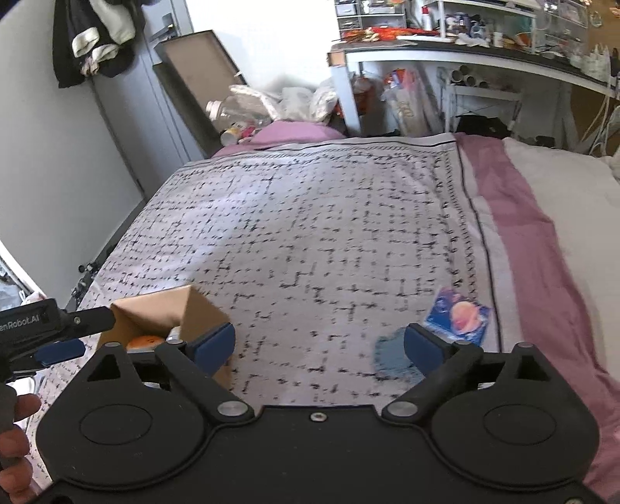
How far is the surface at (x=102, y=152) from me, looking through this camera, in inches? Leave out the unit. 48.9
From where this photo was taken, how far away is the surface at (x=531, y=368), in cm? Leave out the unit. 6.7
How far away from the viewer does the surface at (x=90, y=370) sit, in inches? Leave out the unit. 2.4
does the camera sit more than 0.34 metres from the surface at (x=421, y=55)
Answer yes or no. Yes.
